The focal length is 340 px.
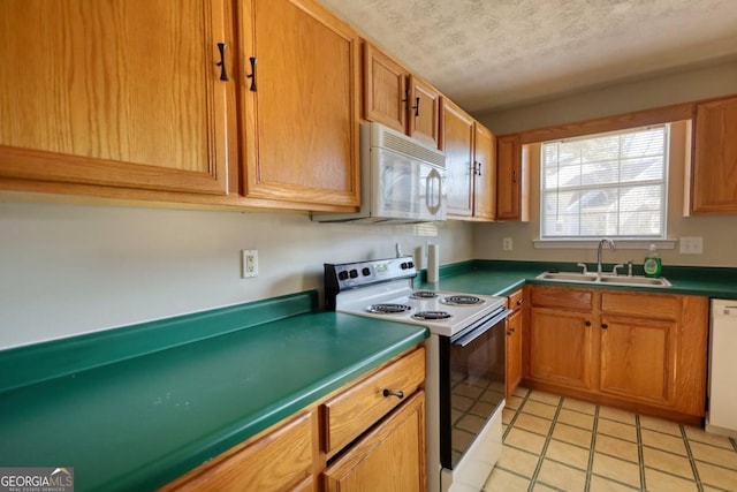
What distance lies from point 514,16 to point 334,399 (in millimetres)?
2062

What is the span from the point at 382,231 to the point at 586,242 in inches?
74.1

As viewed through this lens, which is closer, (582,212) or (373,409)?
(373,409)

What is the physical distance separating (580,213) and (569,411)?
162 cm

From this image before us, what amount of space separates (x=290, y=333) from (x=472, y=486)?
107 centimetres

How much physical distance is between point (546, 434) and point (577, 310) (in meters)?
0.88

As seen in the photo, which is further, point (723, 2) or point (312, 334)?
point (723, 2)

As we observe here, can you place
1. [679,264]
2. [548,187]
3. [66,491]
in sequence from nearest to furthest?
[66,491], [679,264], [548,187]

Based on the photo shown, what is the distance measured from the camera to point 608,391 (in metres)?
2.31

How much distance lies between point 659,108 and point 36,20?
3.25 m

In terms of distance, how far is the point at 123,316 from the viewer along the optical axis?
103 cm

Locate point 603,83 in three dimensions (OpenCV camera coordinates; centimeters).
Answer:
(182, -125, 261)

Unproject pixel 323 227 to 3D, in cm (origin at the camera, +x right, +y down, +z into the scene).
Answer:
(-23, -9, 173)

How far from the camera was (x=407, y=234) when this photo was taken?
242 centimetres

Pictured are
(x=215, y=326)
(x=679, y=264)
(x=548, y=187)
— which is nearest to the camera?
(x=215, y=326)

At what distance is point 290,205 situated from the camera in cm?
117

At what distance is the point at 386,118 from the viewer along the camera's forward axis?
1.60 m

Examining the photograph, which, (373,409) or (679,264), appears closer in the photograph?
(373,409)

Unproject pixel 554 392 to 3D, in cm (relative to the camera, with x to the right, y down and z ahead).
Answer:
(139, 109, 252)

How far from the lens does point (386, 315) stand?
1.52 m

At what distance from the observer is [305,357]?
3.31 ft

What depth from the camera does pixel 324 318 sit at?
1480 mm

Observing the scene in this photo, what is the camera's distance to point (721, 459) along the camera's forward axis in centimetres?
179
